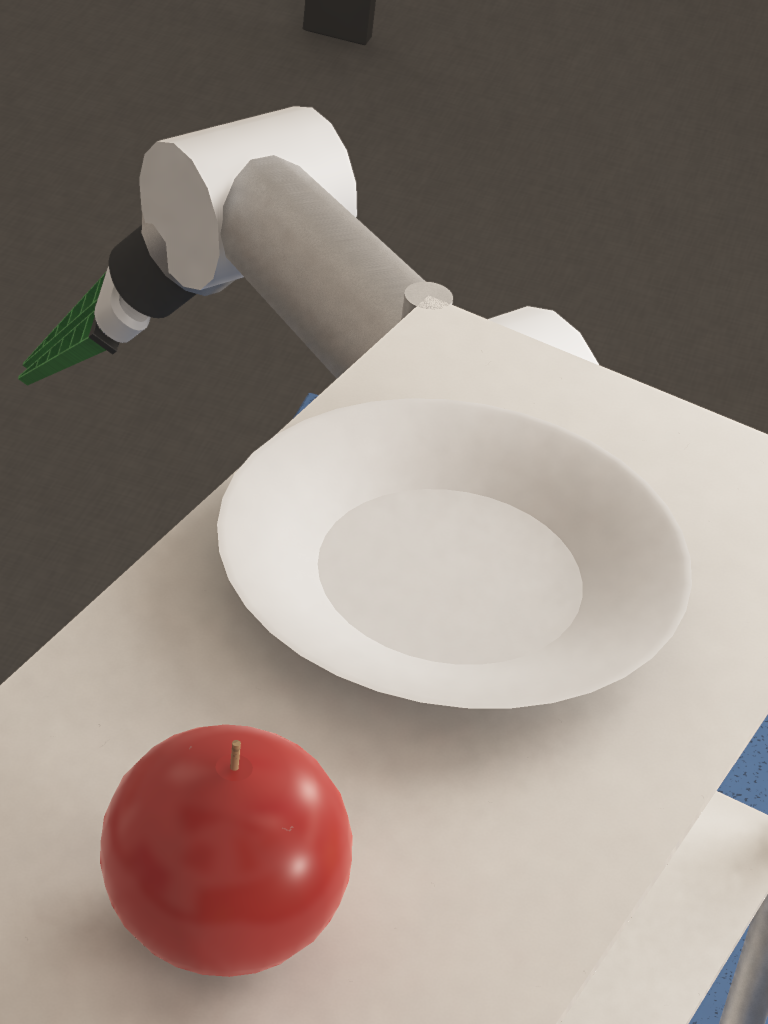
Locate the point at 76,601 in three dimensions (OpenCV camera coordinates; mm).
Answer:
(-396, 115, 2979)

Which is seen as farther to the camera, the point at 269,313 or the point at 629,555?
the point at 269,313

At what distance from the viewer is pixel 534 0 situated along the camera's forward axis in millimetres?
4441

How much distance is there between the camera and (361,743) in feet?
2.60

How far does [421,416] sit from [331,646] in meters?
0.14

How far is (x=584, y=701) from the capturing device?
819 millimetres

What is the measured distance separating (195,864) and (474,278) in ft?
9.99

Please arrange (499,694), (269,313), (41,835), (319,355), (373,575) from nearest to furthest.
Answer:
(41,835) → (499,694) → (373,575) → (319,355) → (269,313)

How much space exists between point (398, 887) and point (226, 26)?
3640 mm

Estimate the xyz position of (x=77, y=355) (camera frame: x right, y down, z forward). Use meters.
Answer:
(-0.228, -0.116, 1.719)

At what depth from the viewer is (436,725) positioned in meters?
0.80

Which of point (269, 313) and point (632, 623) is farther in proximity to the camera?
point (269, 313)

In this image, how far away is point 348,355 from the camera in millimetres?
1357

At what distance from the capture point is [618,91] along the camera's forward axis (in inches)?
165.13

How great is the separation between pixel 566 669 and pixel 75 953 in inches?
8.11

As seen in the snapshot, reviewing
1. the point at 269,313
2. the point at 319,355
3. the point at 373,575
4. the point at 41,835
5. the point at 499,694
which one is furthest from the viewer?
the point at 269,313

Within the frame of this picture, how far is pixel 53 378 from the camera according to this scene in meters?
3.34

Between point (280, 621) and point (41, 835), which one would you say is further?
point (280, 621)

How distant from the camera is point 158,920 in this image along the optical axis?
671 millimetres

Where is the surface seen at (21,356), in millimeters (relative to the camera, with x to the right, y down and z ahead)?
(-530, -227, 3376)

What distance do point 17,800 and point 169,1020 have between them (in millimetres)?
101

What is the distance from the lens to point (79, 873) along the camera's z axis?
2.404 ft

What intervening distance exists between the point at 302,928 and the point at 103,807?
106 millimetres
